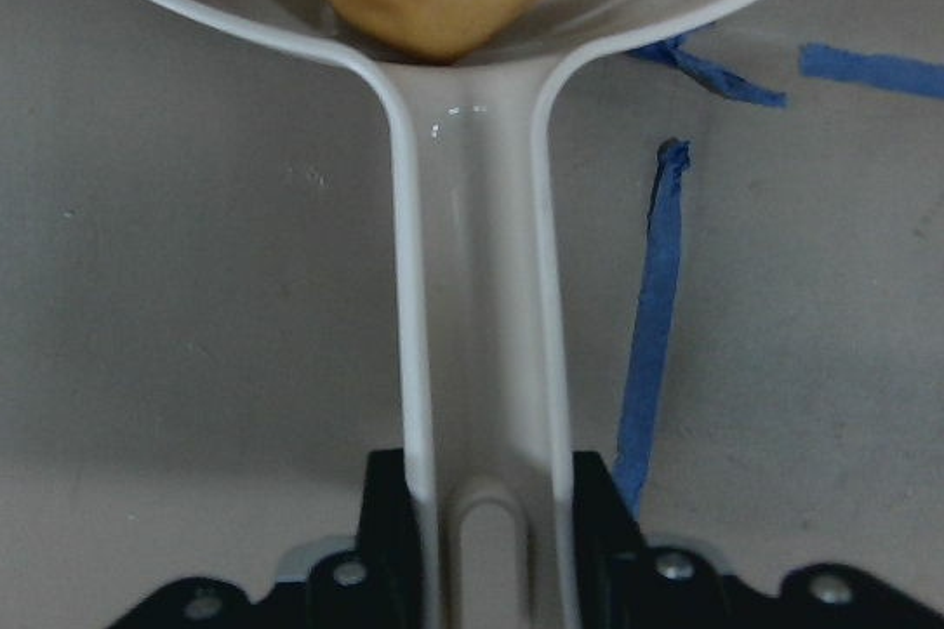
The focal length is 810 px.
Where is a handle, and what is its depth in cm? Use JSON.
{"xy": [484, 388], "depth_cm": 14.4}
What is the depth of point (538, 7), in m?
0.198
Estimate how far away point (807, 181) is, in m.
0.226
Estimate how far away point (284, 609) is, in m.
0.112
